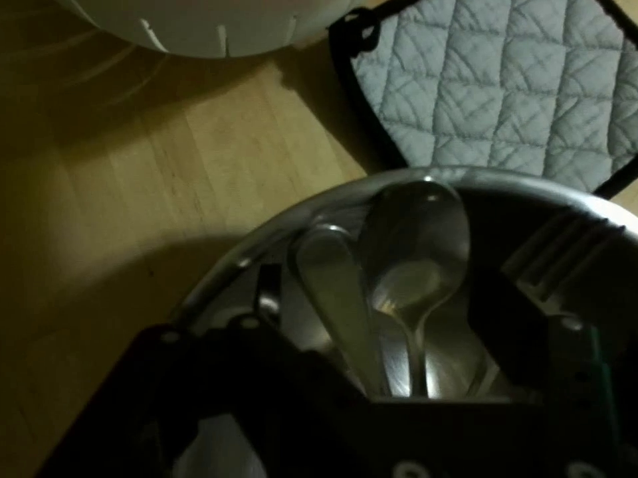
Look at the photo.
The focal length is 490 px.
Can you see the fork? -> Yep
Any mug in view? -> Nope
Along the viewing direction, how far away is the spot at pixel (80, 155)? Use a full sentence. -> The distance between the camera and the spot at pixel (80, 155) comes out to 25.7 cm.
Camera-to-spot at pixel (37, 270) range? Use a full sentence. -> Seen from the camera, the spot at pixel (37, 270) lies at a depth of 24.7 cm.
